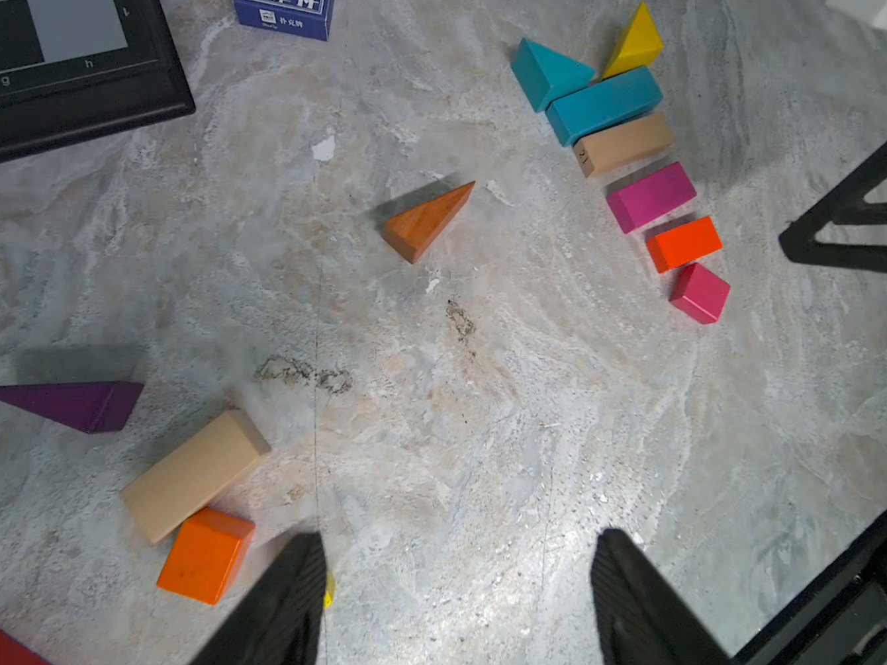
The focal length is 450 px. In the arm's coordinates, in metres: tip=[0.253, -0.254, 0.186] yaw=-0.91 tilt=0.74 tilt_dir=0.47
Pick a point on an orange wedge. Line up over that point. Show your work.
Orange wedge: pixel (426, 222)
Where the gripper would land: (403, 465)
Error right in the picture ≈ 0.007 m
Error up in the picture ≈ 0.131 m
Picture right, in the arm's axes = (cos(yaw), sin(yaw)) = (cos(-0.91), sin(-0.91)) = (0.614, -0.790)
Picture up, in the arm's axes = (-sin(yaw), cos(yaw)) = (0.790, 0.614)
Move = error right × picture right + error up × picture up = 0.007 × (0.614, -0.790) + 0.131 × (0.790, 0.614) = (0.108, 0.075) m
Target = tip + move = (0.253, -0.254) + (0.108, 0.075) = (0.361, -0.179) m
Distance to move = √(0.108² + 0.075²) = 0.131 m
Lined up before the move (within 0.02 m)? 0.131 ≥ 0.02, so no
